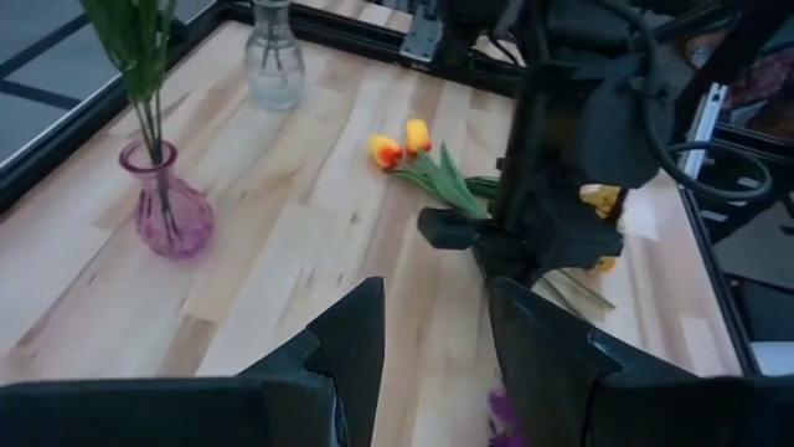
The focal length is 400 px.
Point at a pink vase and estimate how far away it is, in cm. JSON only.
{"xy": [175, 219], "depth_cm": 32.5}
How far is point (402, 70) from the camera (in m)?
0.632
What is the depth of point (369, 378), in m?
0.081
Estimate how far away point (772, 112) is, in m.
2.232
